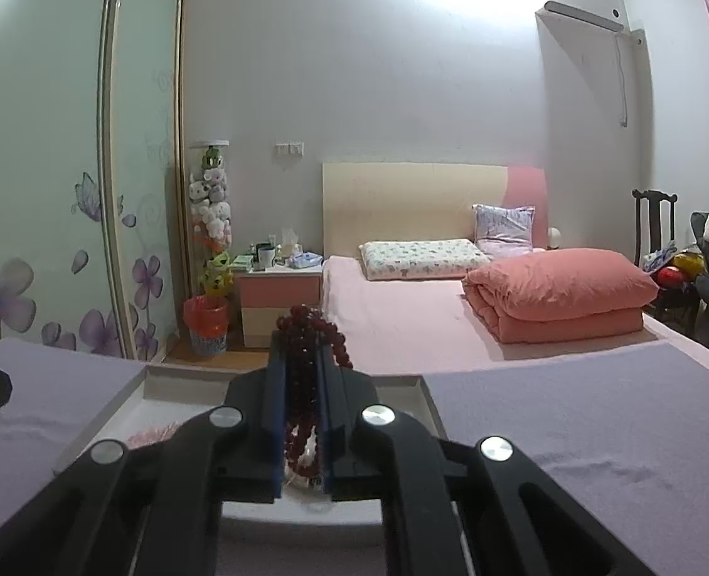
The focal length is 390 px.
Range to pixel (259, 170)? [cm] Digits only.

219.5

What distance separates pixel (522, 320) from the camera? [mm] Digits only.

1205

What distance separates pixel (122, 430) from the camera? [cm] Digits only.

33.0

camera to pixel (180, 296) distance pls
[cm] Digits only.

220.7

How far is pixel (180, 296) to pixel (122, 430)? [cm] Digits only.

205.4

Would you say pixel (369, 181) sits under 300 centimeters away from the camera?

Yes.

